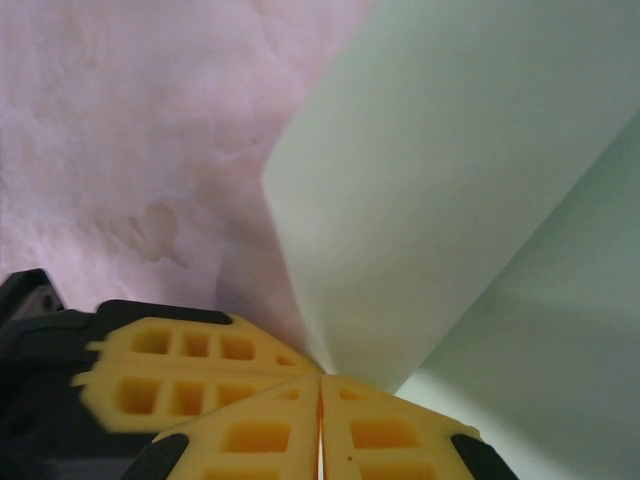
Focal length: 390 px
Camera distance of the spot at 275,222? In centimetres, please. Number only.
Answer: 11.7
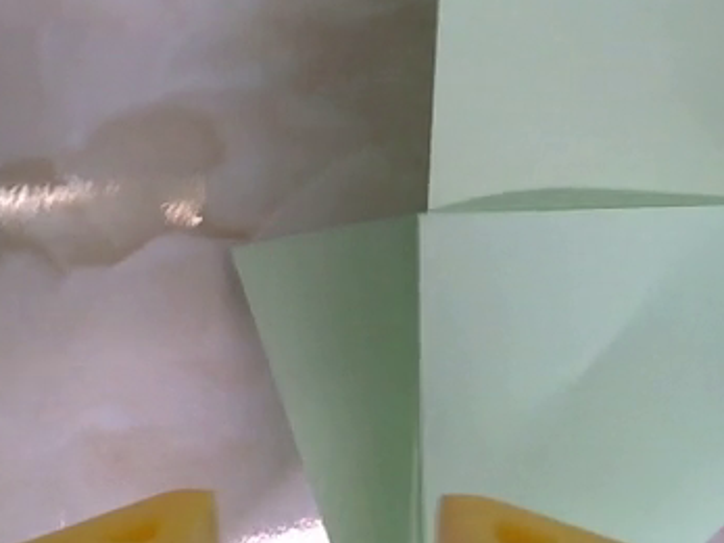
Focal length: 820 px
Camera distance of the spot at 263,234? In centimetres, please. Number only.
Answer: 15.7
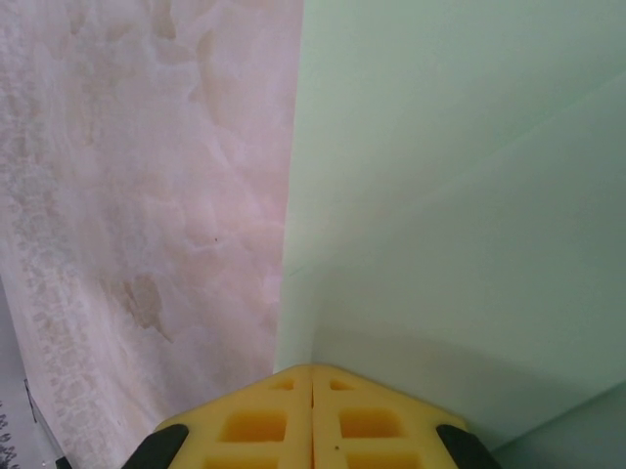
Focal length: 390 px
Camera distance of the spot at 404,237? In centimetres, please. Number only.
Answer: 6.8
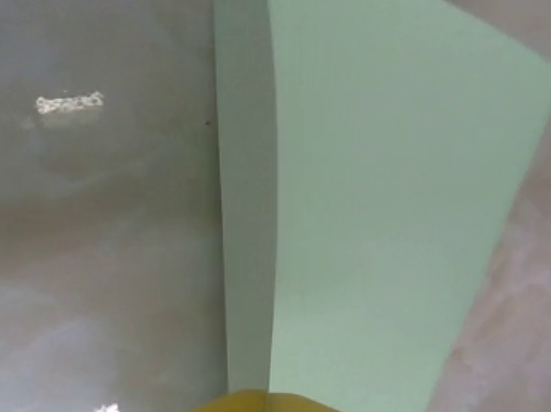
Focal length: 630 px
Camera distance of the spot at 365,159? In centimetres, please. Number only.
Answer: 11.7
